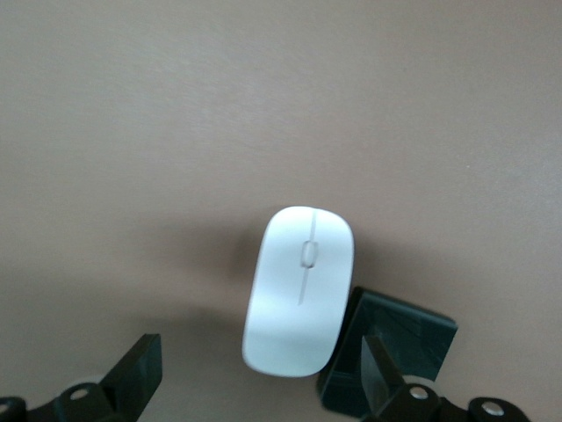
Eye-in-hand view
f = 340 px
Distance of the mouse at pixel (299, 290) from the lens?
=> 21 centimetres
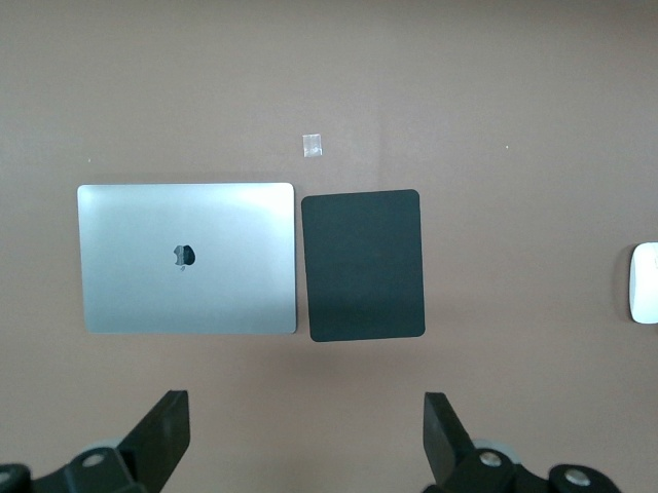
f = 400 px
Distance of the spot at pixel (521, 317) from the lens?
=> 56 centimetres
